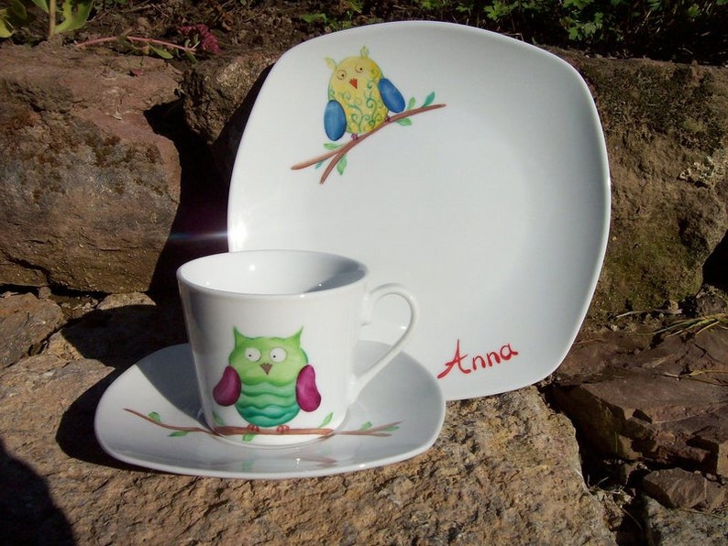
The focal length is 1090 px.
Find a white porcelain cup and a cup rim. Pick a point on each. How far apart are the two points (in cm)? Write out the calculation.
White porcelain cup: at (280, 340), depth ≈ 46.6 cm
Cup rim: at (271, 296), depth ≈ 45.8 cm
Offset in the image plane ≈ 1.9 cm
Depth offset = 46.6 - 45.8 = 0.8 cm
Distance = √(offset in the image plane² + depth offset²) = √(1.9² + 0.8²) = 2.1 cm
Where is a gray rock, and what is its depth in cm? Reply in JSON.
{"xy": [660, 176], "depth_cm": 61.9}
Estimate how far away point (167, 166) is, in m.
0.63
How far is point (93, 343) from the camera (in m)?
0.60
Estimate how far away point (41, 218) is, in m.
0.62
